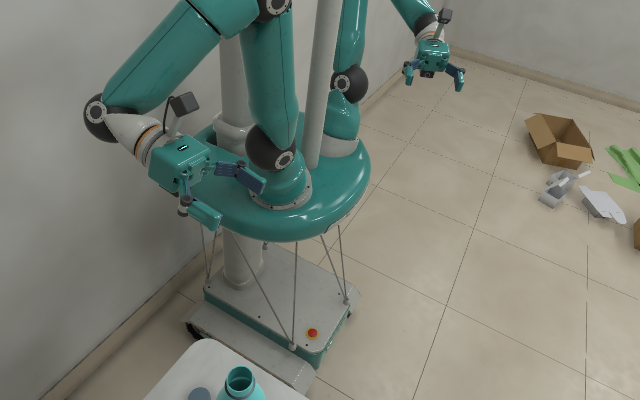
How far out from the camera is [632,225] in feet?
8.23

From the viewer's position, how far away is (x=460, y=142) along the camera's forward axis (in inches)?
118.18

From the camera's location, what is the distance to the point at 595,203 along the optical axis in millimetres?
2496

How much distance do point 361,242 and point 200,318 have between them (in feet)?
3.06

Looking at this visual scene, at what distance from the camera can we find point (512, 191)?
103.04 inches

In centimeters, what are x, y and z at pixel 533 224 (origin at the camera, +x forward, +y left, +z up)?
(239.3, -128.9, -14.8)

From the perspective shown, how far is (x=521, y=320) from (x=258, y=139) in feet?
5.43

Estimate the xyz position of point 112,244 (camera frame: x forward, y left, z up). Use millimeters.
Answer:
(1284, 672, -144)

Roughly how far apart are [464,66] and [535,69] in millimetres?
702

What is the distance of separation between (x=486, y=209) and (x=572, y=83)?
2.47 meters

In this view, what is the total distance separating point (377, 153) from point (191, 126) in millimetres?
1604

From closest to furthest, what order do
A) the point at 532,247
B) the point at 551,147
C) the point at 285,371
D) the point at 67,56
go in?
the point at 67,56
the point at 285,371
the point at 532,247
the point at 551,147

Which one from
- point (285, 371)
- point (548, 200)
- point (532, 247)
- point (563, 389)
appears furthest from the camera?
point (548, 200)

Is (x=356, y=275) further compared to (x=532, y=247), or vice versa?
(x=532, y=247)

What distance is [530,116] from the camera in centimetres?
348.5

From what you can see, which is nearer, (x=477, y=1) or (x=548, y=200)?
(x=548, y=200)

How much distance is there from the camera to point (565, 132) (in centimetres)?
316.0

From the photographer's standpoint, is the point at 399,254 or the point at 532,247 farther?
the point at 532,247

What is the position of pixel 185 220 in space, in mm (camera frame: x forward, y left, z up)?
(1595, 541, -82)

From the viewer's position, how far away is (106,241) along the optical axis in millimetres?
1255

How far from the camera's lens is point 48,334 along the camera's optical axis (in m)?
1.20

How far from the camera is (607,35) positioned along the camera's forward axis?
3.64 metres

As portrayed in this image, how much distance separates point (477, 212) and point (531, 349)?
881 millimetres
